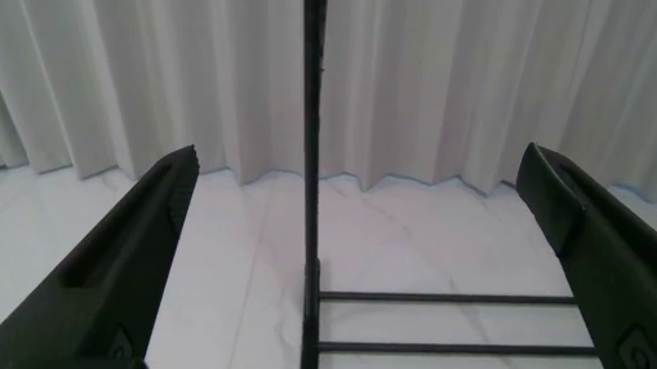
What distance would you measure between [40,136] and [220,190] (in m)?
0.618

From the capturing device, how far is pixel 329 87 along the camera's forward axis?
1.294 m

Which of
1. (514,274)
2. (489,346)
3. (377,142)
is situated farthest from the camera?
(377,142)

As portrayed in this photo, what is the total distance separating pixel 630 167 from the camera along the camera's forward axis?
1472mm

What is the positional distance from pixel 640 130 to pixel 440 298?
3.087ft

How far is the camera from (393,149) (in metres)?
1.440

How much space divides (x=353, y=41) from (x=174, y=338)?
0.922 m

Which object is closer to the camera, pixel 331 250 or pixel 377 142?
pixel 331 250

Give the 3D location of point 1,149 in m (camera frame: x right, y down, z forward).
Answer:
(-1.104, -0.120, 1.392)

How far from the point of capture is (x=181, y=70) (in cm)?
128.0

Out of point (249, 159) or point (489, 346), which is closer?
point (489, 346)

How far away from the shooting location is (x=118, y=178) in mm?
1430

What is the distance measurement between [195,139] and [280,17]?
0.488 m

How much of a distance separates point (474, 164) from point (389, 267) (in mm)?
536

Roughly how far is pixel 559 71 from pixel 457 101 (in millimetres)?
304

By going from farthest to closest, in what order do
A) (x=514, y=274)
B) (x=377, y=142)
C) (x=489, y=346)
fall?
(x=377, y=142), (x=514, y=274), (x=489, y=346)

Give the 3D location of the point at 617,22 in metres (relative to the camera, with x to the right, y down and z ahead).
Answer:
(0.822, -0.461, 1.173)

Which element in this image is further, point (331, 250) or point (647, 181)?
point (647, 181)

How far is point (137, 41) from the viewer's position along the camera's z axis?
4.101ft

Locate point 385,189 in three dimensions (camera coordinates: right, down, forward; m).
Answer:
(0.195, 0.016, 1.450)

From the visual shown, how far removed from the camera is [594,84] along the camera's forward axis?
50.27 inches

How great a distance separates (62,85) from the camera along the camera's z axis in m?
1.263

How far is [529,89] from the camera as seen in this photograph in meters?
1.279
